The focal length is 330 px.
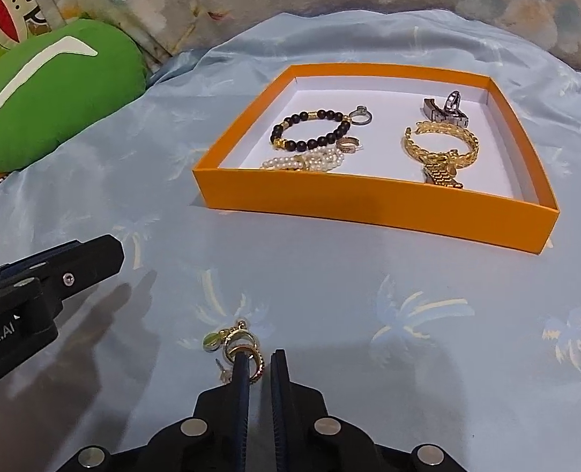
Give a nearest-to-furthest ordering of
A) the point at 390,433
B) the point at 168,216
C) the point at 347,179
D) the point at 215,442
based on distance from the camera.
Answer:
the point at 215,442
the point at 390,433
the point at 347,179
the point at 168,216

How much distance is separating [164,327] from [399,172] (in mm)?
170

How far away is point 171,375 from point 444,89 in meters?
0.333

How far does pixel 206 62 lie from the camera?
0.462 meters

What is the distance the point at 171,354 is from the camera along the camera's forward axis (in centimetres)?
13.5

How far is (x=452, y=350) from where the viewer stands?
118 millimetres

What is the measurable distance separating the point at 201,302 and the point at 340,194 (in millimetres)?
89

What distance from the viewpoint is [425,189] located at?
0.490 feet

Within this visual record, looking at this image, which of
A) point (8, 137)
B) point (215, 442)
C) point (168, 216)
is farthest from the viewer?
point (8, 137)

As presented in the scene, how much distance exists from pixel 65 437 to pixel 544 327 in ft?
0.750

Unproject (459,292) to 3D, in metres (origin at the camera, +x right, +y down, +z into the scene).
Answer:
(0.078, 0.024, 0.137)

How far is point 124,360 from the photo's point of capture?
0.441 feet

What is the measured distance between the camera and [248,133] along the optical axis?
0.249 m

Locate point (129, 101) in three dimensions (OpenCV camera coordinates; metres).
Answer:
(-0.250, -0.226, 0.460)

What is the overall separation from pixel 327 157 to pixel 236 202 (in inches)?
2.82

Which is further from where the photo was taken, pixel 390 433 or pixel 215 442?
pixel 390 433

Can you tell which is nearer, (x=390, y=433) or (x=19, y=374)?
(x=390, y=433)

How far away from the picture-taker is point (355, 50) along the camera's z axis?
353 millimetres

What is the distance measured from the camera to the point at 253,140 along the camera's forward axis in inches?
10.07

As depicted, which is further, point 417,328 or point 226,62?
point 226,62

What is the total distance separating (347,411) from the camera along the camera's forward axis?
10.7 centimetres

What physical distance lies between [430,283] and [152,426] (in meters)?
0.138

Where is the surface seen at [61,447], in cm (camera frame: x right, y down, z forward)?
(-10.4, 9.4, 10.1)
